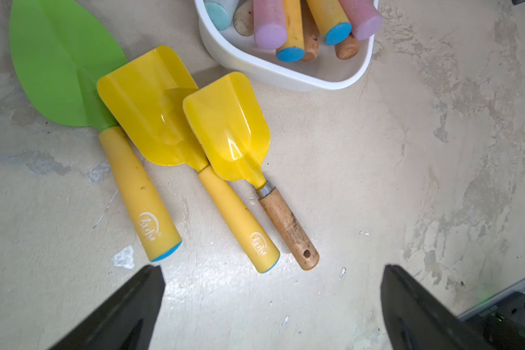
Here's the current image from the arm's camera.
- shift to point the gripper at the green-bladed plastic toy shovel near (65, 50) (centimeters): left: 15.3, up: 6.2
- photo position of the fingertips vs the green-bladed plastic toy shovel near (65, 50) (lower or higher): lower
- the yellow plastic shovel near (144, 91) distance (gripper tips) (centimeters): 16.4
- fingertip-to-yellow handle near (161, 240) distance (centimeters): 11.7
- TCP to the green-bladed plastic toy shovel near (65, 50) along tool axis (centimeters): 12.5
